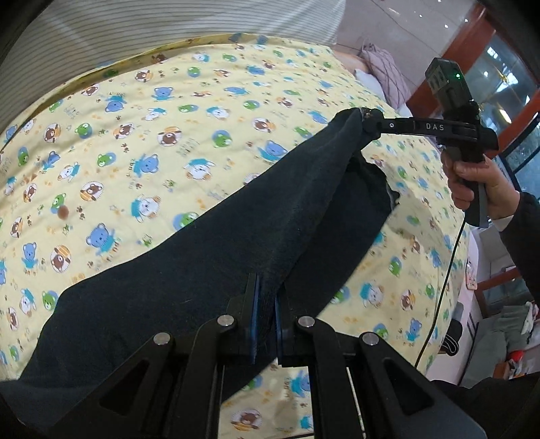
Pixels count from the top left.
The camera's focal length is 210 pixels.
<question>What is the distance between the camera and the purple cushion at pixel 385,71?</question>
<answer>869 millimeters.</answer>
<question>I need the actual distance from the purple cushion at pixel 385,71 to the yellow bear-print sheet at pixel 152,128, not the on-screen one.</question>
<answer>1393 millimeters.</answer>
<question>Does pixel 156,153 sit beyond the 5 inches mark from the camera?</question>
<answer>Yep.</answer>
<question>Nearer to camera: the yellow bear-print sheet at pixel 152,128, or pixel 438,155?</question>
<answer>The yellow bear-print sheet at pixel 152,128.</answer>
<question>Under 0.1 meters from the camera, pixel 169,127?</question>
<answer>Nope.</answer>
